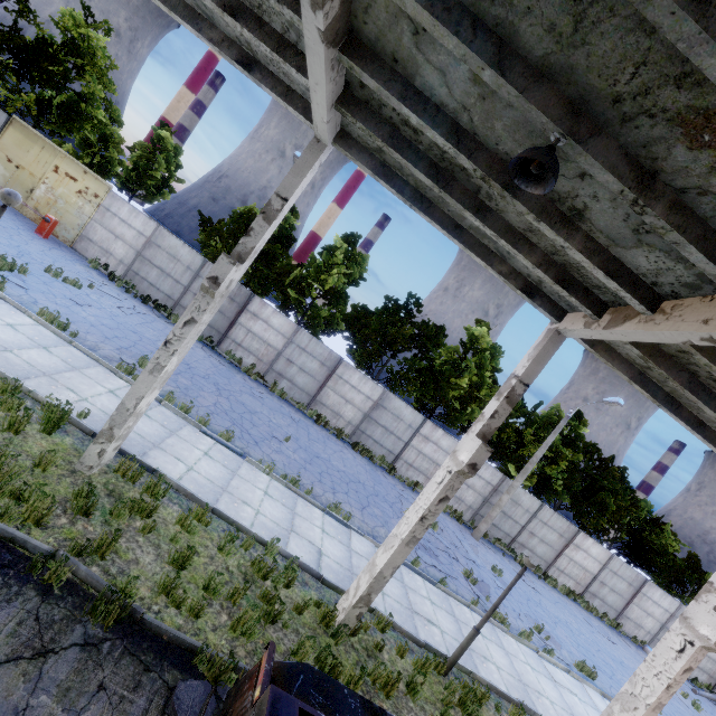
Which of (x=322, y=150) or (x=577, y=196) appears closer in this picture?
(x=577, y=196)

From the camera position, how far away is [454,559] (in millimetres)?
15133

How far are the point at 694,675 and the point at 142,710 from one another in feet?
119

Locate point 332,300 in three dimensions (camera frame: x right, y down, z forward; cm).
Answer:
(-166, -381, 2366)

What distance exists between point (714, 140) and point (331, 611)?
354 inches

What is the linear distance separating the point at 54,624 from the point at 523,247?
844 centimetres

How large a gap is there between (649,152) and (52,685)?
8.46 meters

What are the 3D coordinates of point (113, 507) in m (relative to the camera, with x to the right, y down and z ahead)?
(-4.26, 2.60, 6.24)

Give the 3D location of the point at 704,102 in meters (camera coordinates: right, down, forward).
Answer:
(2.88, -2.13, 2.98)

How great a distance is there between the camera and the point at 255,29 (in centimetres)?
543

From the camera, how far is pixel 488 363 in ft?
75.6

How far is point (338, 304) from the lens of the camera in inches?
934

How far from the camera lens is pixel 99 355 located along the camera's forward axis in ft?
35.8

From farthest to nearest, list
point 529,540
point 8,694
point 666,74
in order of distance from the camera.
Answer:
1. point 529,540
2. point 8,694
3. point 666,74

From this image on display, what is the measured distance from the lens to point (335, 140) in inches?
262

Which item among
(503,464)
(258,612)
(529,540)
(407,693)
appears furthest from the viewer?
(503,464)

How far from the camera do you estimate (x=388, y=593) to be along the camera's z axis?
9.72 meters

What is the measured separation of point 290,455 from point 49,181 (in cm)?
1921

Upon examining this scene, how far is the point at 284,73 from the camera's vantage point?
627cm

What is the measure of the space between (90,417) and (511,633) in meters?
14.5

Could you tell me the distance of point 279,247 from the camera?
21891 mm

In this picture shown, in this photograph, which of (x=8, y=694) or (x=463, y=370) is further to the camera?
(x=463, y=370)

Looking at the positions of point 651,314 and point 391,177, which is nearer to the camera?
point 651,314
